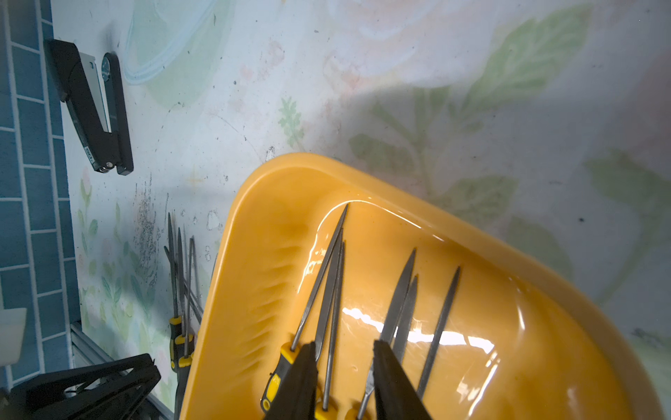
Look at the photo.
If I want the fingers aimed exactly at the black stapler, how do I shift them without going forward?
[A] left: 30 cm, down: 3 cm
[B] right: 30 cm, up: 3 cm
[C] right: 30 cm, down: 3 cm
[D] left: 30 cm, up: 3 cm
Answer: [D] left: 30 cm, up: 3 cm
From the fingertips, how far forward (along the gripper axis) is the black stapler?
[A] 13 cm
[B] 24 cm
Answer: [B] 24 cm
